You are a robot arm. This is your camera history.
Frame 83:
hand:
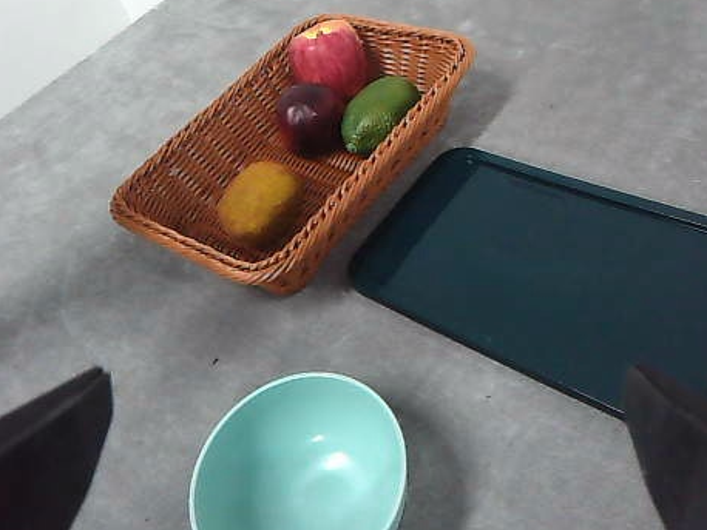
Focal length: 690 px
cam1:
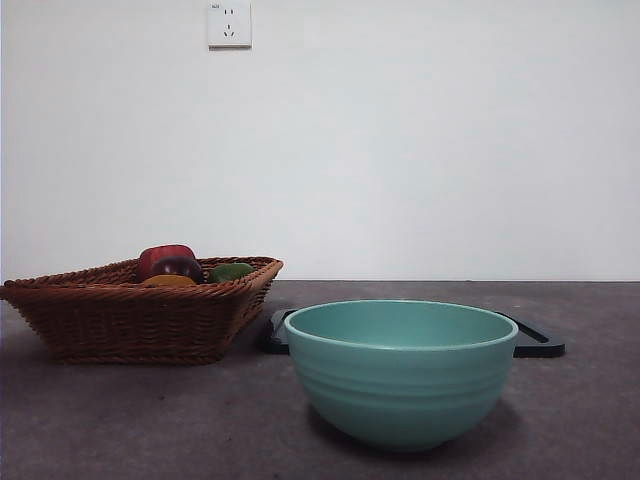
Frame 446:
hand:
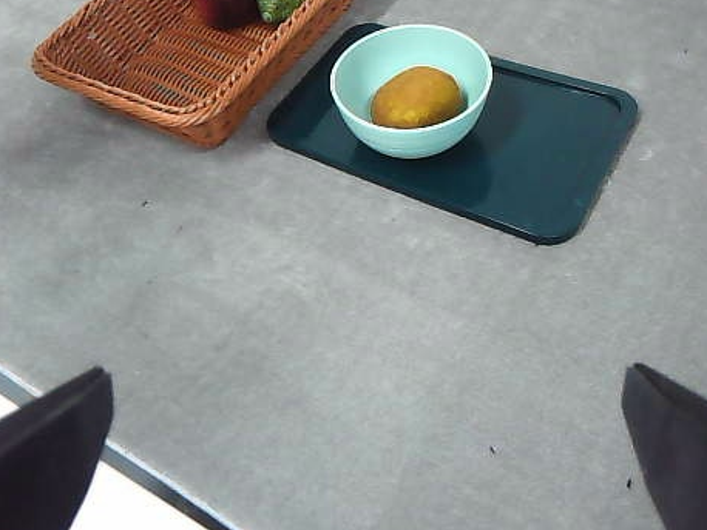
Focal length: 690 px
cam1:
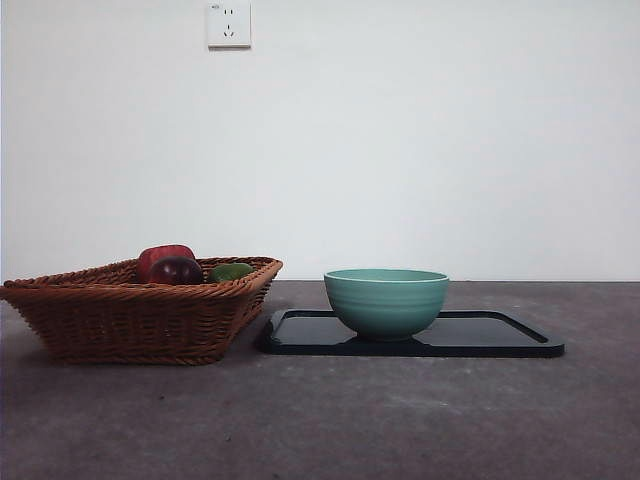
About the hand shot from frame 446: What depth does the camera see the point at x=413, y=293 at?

Seen from the camera, the point at x=413, y=293 lies at a depth of 0.471 m.

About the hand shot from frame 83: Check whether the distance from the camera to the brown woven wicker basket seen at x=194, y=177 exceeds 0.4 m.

yep

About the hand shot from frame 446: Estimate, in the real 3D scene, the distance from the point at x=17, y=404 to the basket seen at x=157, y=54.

The basket seen at x=157, y=54 lies at a distance from the point at x=17, y=404 of about 0.338 m.

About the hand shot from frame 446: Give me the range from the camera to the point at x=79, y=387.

From the lens, the point at x=79, y=387 is about 0.115 m away.

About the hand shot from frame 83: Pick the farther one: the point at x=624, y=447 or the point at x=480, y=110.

Checking the point at x=624, y=447 against the point at x=480, y=110, the farther from the camera turns out to be the point at x=480, y=110.

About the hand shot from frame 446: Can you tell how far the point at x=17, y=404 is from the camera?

The point at x=17, y=404 is at a depth of 0.467 m.

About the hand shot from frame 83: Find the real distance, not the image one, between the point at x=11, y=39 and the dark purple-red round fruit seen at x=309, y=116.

Going straight from the point at x=11, y=39 to the dark purple-red round fruit seen at x=309, y=116 covers 1.112 m.

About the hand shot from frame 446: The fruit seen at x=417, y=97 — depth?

The distance between the lens and the fruit seen at x=417, y=97 is 0.511 m.

